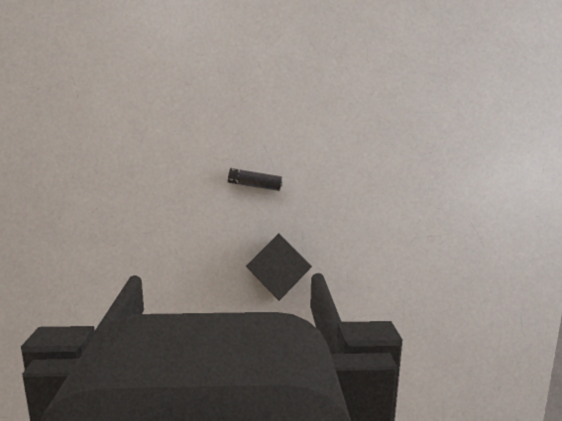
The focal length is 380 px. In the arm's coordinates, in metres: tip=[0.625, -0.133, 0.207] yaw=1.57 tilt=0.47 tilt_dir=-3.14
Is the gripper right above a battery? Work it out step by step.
Battery: at (255, 179)
Going straight down, the gripper lands at: (241, 283)
Offset right in the image: about 0.012 m
Offset up in the image: about 0.092 m
Image right, in the arm's axes = (cos(yaw), sin(yaw)) = (cos(1.57), sin(1.57)) = (0.001, 1.000)
Image up, in the arm's axes = (-sin(yaw), cos(yaw)) = (-1.000, 0.001)
Move = offset right * image right + offset up * image up = 0.012 * (0.001, 1.000) + 0.092 * (-1.000, 0.001) = (-0.092, 0.012) m
New position = tip + move = (0.625, -0.133) + (-0.092, 0.012) = (0.533, -0.121) m
Length of the move = sqrt((-0.092)^2 + 0.012^2) = 0.093 m
Lined up (within 0.02 m)? 0.093 >= 0.02, so no
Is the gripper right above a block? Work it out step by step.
Block: at (279, 266)
Going straight down, the gripper lands at: (241, 283)
Offset right in the image: about 0.031 m
Offset up in the image: about 0.013 m
Image right, in the arm's axes = (cos(yaw), sin(yaw)) = (cos(1.57), sin(1.57)) = (0.001, 1.000)
Image up, in the arm's axes = (-sin(yaw), cos(yaw)) = (-1.000, 0.001)
Move = offset right * image right + offset up * image up = 0.031 * (0.001, 1.000) + 0.013 * (-1.000, 0.001) = (-0.013, 0.031) m
New position = tip + move = (0.625, -0.133) + (-0.013, 0.031) = (0.612, -0.102) m
Length of the move = sqrt((-0.013)^2 + 0.031^2) = 0.034 m
Lined up (within 0.02 m)? 0.034 >= 0.02, so no
